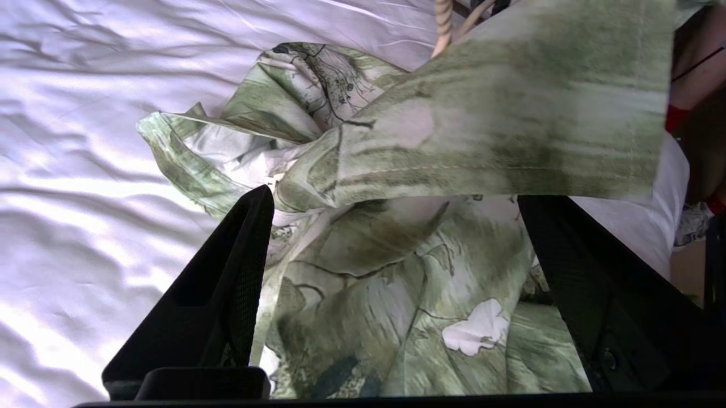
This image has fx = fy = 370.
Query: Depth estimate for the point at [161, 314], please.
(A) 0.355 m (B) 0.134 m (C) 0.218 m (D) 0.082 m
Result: D
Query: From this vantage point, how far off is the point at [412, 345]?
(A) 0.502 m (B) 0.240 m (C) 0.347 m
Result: B
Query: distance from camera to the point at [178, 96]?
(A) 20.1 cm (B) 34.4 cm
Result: B
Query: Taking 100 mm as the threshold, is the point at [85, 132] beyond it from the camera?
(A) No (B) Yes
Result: B
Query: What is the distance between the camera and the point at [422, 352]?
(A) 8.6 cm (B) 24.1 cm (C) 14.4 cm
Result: B
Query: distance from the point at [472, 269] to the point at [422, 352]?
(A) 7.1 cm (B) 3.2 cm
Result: A
